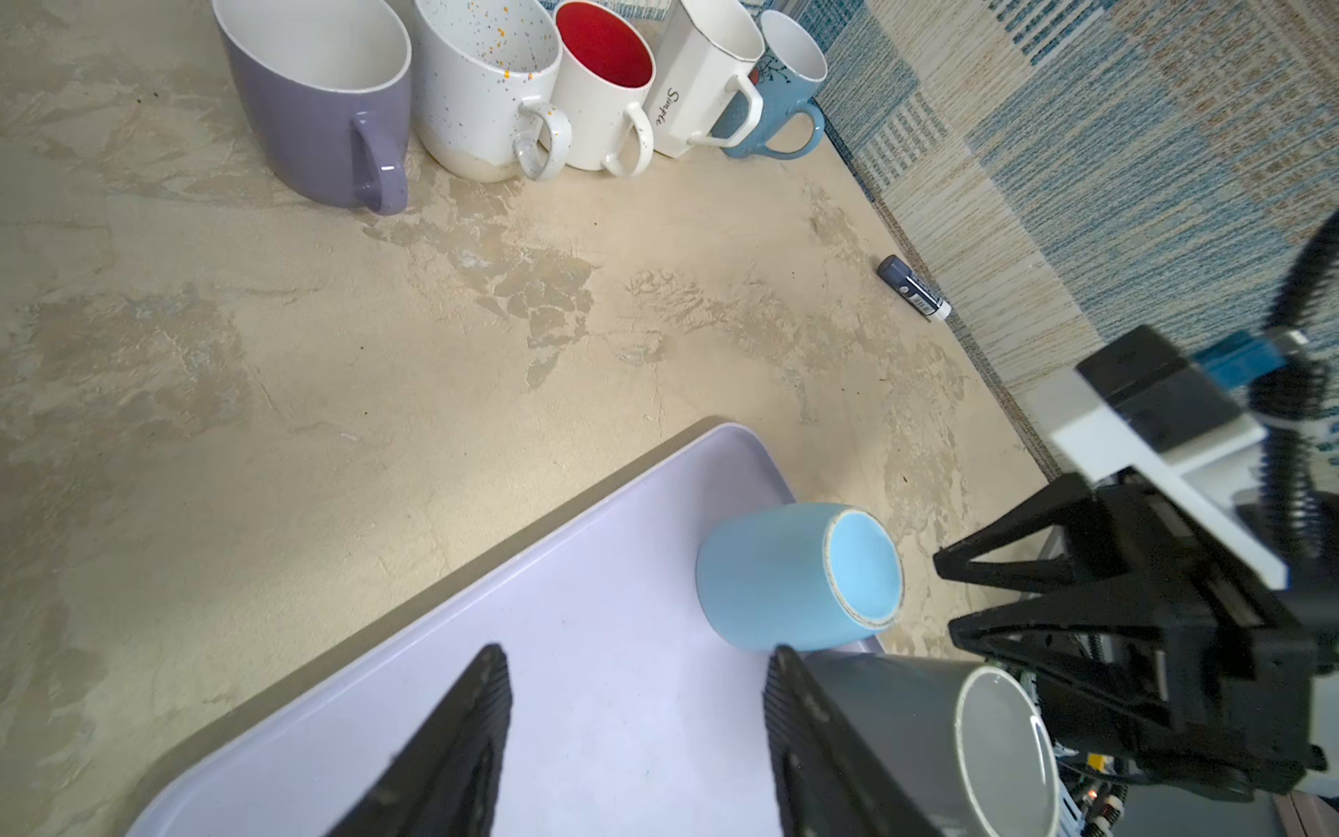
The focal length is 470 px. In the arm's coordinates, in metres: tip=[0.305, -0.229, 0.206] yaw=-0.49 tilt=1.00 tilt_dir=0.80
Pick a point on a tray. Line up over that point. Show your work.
Tray: at (634, 739)
Spot straight below the gripper: (492, 668)
Gap right in the image: about 0.084 m
Gap up in the image: about -0.034 m
Image right, in the arm's axes = (cos(yaw), sin(yaw)) = (cos(-0.49), sin(-0.49)) = (0.882, -0.471)
Image up, in the arm's axes = (-sin(yaw), cos(yaw)) = (0.471, 0.882)
Move = gap right * image right + gap up * image up = 0.084 * (0.882, -0.471) + (-0.034) * (0.471, 0.882) = (0.058, -0.070) m
New position = tip + move = (0.305, -0.229) + (0.058, -0.070) = (0.363, -0.299) m
Length of the move = sqrt(0.058^2 + (-0.070)^2) = 0.091 m
Lined up before the move (within 0.02 m)? 0.091 >= 0.02, so no
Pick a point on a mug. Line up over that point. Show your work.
Mug: at (318, 56)
Spot straight below the gripper: (492, 668)
Gap right in the image: about -0.155 m
Gap up in the image: about 0.313 m
Image right, in the arm's axes = (cos(yaw), sin(yaw)) = (cos(-0.49), sin(-0.49)) = (0.882, -0.471)
Image up, in the arm's axes = (-sin(yaw), cos(yaw)) = (0.471, 0.882)
Move = gap right * image right + gap up * image up = -0.155 * (0.882, -0.471) + 0.313 * (0.471, 0.882) = (0.011, 0.349) m
New position = tip + move = (0.305, -0.229) + (0.011, 0.349) = (0.316, 0.120) m
Length of the move = sqrt(0.011^2 + 0.349^2) = 0.349 m
Lined up before the move (within 0.02 m)? 0.349 >= 0.02, so no
